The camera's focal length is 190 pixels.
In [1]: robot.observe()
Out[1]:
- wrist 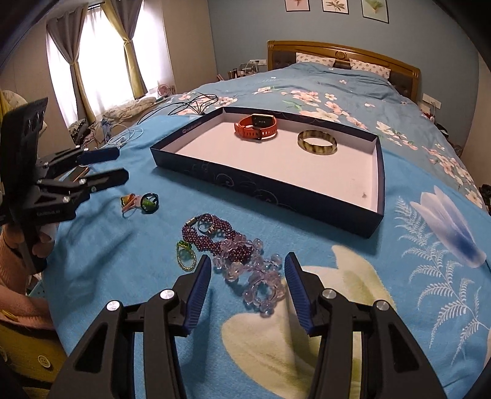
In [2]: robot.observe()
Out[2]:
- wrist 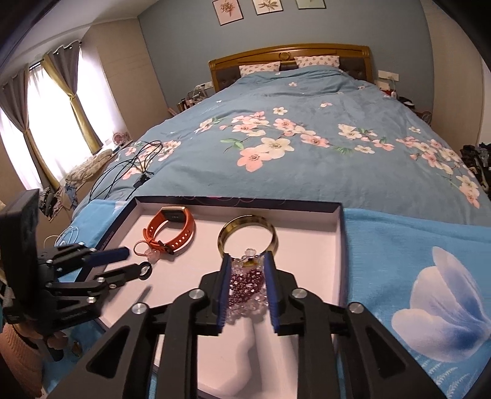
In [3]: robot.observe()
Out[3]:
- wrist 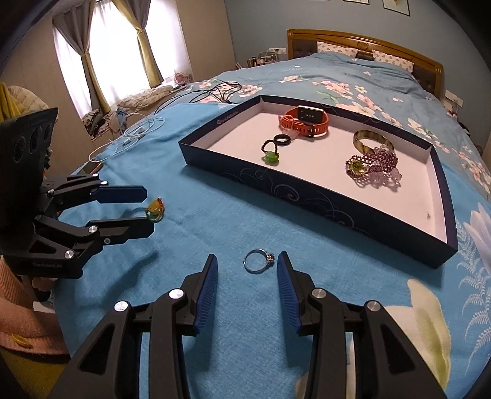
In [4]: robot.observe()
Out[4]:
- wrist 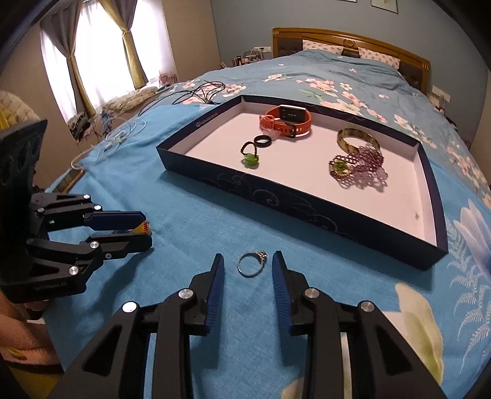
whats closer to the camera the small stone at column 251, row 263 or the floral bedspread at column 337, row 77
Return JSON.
{"answer": "small stone"}
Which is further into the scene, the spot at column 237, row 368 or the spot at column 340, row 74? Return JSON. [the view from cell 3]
{"answer": "spot at column 340, row 74"}
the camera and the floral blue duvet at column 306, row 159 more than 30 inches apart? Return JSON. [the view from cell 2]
{"answer": false}
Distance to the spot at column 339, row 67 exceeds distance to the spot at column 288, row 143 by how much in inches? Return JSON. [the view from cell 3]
{"answer_in": 27.7}
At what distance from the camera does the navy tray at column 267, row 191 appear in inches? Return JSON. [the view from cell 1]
{"answer_in": 6.9}
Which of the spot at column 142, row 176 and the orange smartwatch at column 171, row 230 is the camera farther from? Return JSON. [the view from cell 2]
{"answer": "spot at column 142, row 176"}
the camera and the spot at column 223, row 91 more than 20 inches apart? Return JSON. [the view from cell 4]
{"answer": true}
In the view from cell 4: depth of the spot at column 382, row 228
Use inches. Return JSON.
{"answer_in": 4.0}
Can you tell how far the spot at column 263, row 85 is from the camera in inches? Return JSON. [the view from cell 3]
{"answer_in": 31.1}
